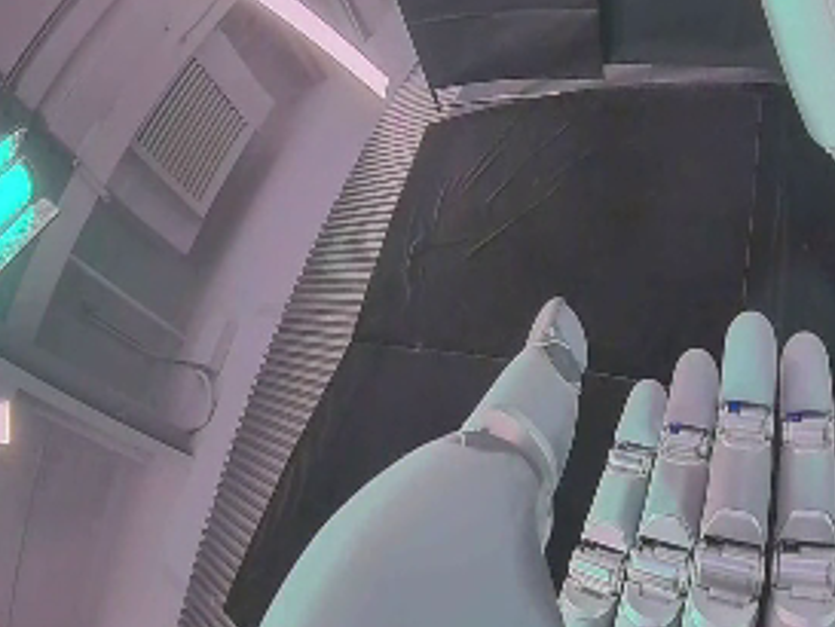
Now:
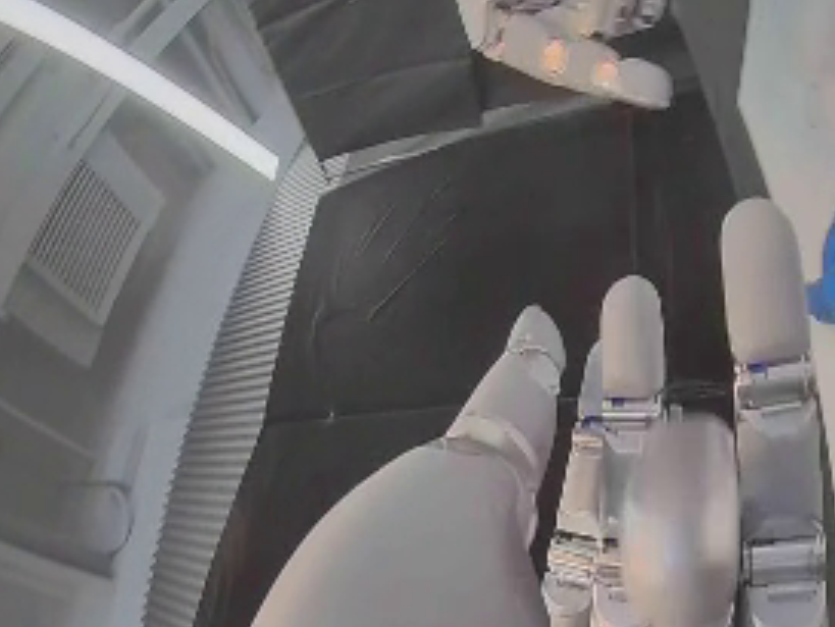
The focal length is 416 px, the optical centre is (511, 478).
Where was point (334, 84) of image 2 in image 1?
[454, 12]
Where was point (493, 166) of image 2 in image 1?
[612, 125]
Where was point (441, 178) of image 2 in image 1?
[557, 127]
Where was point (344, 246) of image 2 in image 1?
[450, 178]
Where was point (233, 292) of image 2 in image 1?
[334, 203]
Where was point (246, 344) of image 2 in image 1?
[342, 257]
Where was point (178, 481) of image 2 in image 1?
[261, 379]
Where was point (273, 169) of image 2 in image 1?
[384, 88]
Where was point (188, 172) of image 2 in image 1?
[299, 78]
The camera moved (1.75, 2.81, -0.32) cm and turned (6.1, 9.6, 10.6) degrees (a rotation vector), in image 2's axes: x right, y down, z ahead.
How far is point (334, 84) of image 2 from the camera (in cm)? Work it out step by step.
In image 1: (454, 12)
Lens distortion: too large to triangulate
Depth ≈ 104.2 cm
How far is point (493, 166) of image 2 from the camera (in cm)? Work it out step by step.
In image 1: (612, 125)
Lens distortion: too large to triangulate
Depth ≈ 105.5 cm
